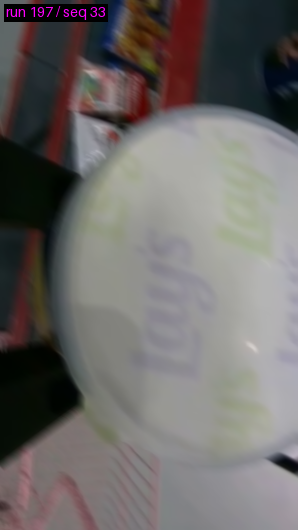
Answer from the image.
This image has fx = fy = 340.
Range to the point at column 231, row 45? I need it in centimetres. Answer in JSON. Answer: {"answer_cm": 38.7}
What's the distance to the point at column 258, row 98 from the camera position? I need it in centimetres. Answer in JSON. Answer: {"answer_cm": 41.7}
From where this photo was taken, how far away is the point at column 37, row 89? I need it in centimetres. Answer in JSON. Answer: {"answer_cm": 109.1}
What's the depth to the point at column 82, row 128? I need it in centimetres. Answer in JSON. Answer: {"answer_cm": 71.9}
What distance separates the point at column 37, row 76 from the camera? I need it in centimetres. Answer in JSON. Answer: {"answer_cm": 109.2}
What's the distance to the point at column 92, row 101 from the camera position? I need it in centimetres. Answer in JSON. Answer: {"answer_cm": 72.7}
